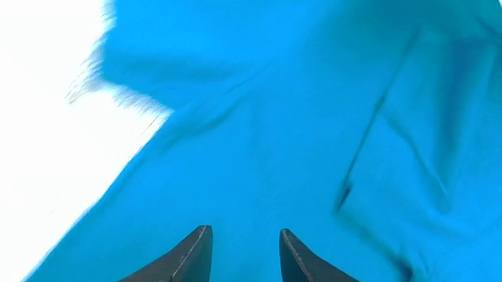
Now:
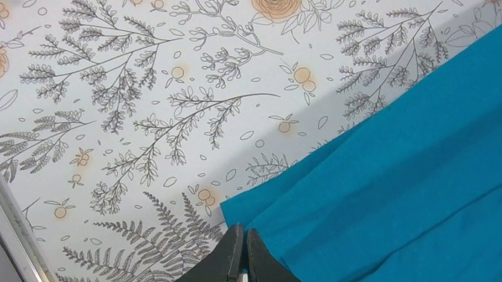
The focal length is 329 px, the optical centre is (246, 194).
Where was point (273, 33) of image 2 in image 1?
out of view
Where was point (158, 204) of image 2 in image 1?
out of view
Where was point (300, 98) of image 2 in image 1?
out of view
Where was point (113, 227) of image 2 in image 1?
out of view
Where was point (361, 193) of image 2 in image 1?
out of view
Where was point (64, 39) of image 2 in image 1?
out of view
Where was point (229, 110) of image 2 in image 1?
out of view
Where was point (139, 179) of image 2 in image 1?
out of view
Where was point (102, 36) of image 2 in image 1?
out of view
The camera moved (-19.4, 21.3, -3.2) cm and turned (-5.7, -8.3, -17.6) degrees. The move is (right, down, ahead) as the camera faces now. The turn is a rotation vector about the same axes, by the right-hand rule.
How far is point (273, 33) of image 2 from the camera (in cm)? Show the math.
Match in image 1: out of view, so can't triangulate
Depth by eye ≈ 24.8 cm
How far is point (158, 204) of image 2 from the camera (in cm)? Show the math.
Match in image 1: out of view, so can't triangulate
Depth by eye ≈ 24.2 cm
